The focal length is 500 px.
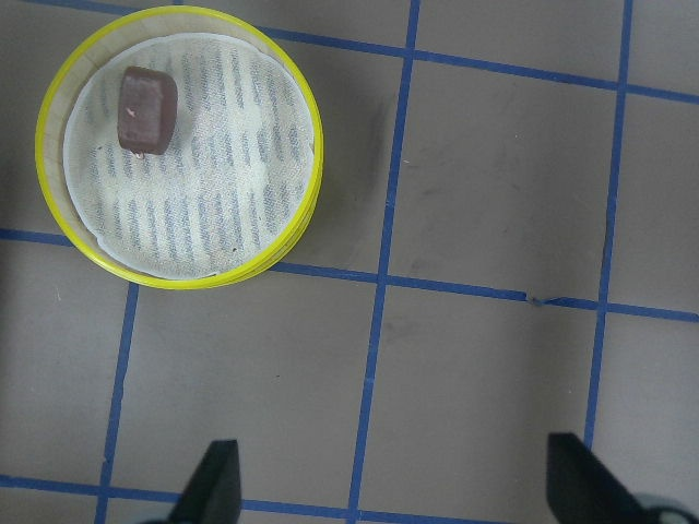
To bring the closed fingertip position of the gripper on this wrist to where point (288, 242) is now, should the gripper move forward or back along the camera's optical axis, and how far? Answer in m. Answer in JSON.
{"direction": "forward", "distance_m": 0.268}

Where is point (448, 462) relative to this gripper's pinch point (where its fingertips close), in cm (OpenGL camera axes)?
(8.3, -14.8, -35.6)

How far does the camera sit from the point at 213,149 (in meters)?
0.427

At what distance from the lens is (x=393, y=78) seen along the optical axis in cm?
52.6

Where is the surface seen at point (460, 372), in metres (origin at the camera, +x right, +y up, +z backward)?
(0.107, -0.118, -0.521)

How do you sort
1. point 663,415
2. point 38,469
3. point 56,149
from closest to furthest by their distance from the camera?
point 56,149
point 38,469
point 663,415

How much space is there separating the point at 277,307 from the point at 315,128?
0.195m

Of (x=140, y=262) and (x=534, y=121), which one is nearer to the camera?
(x=140, y=262)

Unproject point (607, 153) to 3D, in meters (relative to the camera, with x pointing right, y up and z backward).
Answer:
(0.271, 0.114, -0.542)

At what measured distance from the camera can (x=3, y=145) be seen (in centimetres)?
49.2

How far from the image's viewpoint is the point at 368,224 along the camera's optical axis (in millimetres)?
519

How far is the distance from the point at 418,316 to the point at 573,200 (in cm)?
20.8

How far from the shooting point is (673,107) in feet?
1.806

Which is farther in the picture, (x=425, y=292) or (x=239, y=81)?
(x=425, y=292)

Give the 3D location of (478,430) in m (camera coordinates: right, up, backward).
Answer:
(0.126, -0.177, -0.520)

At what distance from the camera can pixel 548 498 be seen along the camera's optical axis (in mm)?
144

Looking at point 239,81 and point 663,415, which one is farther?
point 663,415

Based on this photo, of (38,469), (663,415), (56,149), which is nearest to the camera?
(56,149)

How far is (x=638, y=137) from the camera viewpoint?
1.791 ft

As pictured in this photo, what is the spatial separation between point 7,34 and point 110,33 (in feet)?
0.619

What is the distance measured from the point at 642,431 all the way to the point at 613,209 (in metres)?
0.239

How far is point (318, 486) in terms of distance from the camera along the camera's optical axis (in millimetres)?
504

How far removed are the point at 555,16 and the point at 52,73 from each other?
20.62 inches

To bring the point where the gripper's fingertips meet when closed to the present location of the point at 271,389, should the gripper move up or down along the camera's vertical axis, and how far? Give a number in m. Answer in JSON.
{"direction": "down", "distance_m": 0.070}

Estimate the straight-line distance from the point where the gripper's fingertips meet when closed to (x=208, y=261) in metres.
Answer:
0.299

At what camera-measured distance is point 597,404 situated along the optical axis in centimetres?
53.1

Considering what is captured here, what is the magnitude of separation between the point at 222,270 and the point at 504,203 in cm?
29.7
